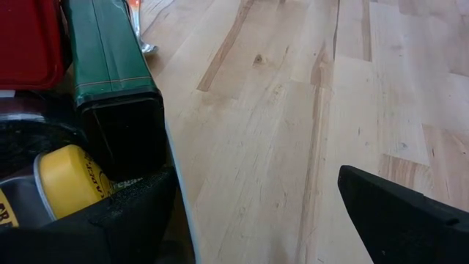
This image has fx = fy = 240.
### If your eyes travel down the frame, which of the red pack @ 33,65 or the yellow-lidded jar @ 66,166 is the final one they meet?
The yellow-lidded jar

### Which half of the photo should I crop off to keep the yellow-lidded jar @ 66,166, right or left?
Right

